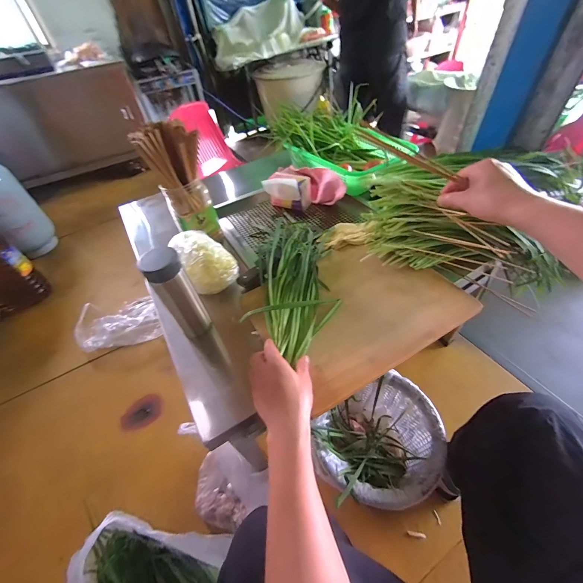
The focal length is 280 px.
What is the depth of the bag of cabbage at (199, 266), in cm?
64.4
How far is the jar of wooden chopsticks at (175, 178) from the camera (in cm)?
66.6
